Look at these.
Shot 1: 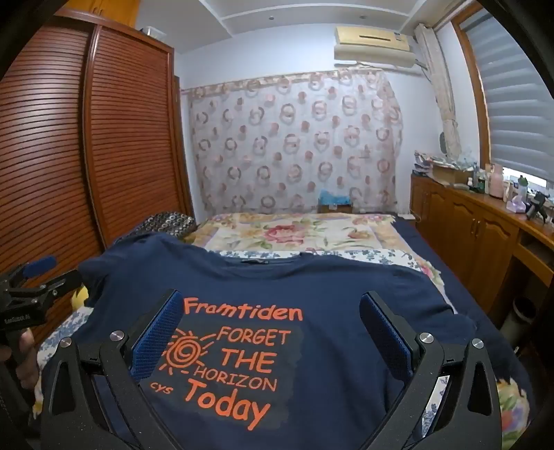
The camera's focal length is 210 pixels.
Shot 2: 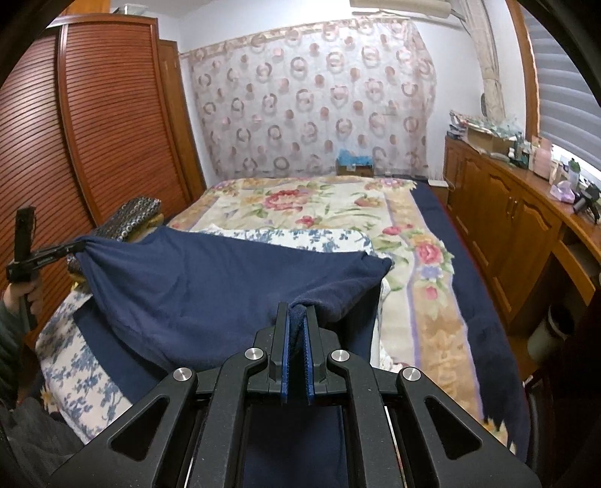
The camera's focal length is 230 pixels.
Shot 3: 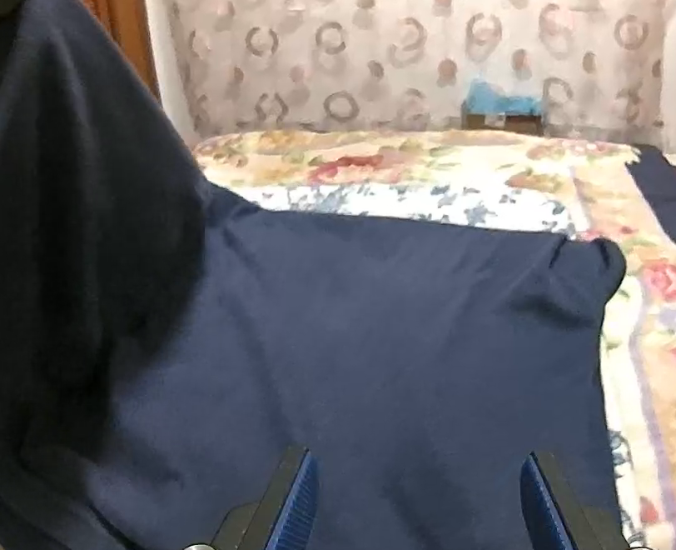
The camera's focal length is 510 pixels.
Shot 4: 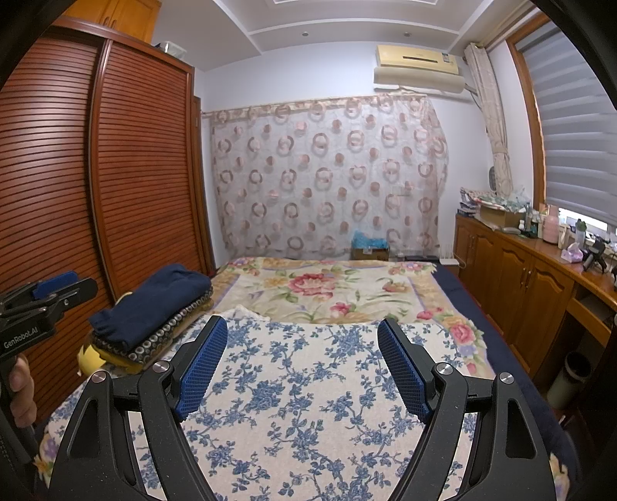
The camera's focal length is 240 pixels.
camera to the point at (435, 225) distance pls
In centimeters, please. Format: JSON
{"value_cm": 196}

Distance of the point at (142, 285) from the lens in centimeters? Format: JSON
{"value_cm": 49}

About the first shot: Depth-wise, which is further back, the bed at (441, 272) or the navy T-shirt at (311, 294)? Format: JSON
{"value": "bed"}

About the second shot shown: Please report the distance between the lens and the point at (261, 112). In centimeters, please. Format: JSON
{"value_cm": 188}

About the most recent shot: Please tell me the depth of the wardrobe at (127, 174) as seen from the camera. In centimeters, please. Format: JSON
{"value_cm": 80}

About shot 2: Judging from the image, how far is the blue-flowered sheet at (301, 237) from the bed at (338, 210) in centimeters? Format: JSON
{"value_cm": 70}

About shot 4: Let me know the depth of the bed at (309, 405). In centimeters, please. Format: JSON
{"value_cm": 29}

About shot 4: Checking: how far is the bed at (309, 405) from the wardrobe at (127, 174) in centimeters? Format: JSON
{"value_cm": 109}

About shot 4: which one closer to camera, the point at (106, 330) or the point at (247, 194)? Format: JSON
{"value": "point at (106, 330)"}

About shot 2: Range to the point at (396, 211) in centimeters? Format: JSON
{"value_cm": 103}

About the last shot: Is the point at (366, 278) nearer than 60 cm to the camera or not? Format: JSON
{"value": false}

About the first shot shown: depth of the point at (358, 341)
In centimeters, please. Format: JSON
{"value_cm": 22}

